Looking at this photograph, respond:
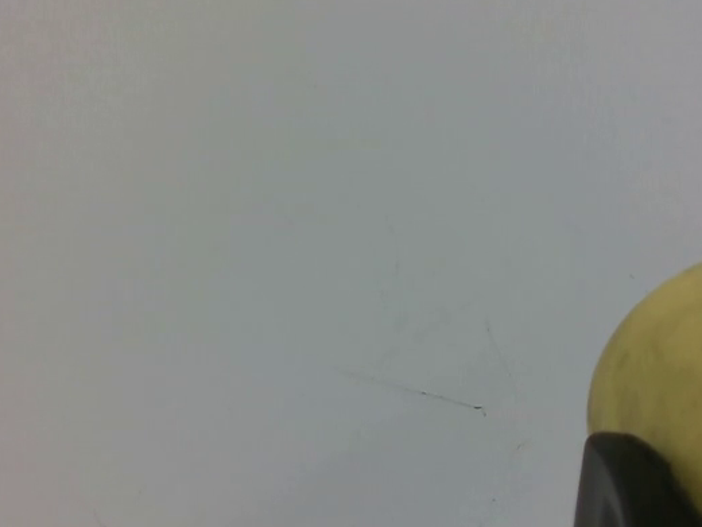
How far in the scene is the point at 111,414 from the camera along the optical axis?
1.465ft

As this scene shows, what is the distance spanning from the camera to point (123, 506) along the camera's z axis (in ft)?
1.47

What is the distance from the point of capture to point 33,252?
434mm

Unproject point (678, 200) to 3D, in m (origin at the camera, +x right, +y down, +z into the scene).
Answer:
(0.260, -0.050, 0.661)

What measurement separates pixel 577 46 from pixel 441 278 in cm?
20.9

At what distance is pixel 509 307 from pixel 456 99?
0.15m

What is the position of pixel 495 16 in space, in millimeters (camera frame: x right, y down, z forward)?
(100, -171, 580)

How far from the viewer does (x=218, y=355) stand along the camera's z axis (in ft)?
1.57

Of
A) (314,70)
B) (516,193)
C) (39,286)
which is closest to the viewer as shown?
(39,286)

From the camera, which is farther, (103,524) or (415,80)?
(415,80)

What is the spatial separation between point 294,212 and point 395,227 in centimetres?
7.2

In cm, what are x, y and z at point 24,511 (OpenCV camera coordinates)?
(-16.9, 12.9, 42.3)

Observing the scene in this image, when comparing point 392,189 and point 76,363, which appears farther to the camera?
point 392,189

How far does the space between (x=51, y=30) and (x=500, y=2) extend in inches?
11.96

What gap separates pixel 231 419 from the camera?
18.85 inches

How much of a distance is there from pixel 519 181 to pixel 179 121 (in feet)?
0.81

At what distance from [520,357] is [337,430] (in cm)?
15.1

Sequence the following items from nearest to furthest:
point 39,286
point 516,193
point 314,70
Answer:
point 39,286 < point 314,70 < point 516,193

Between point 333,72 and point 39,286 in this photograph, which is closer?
point 39,286

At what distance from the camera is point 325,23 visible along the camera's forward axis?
52.1 cm

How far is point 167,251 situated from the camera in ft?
1.53

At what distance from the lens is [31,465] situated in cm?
42.6

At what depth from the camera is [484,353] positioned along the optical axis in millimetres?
565
